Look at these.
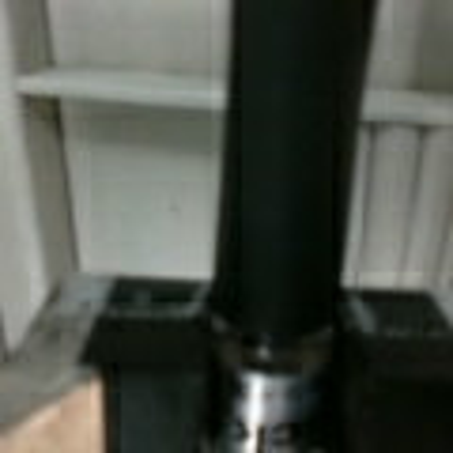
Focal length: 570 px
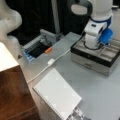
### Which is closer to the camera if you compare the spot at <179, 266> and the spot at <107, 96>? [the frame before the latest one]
The spot at <107, 96>.

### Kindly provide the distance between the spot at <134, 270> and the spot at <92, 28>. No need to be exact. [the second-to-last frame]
0.07 m.

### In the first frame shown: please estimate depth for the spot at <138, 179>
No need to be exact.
0.16 m.

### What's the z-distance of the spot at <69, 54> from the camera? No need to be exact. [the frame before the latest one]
0.15 m.

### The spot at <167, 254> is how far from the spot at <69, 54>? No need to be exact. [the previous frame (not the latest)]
0.06 m.

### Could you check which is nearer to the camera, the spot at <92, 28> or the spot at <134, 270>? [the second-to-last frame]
The spot at <92, 28>.

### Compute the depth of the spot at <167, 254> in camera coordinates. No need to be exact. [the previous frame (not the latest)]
0.17 m.

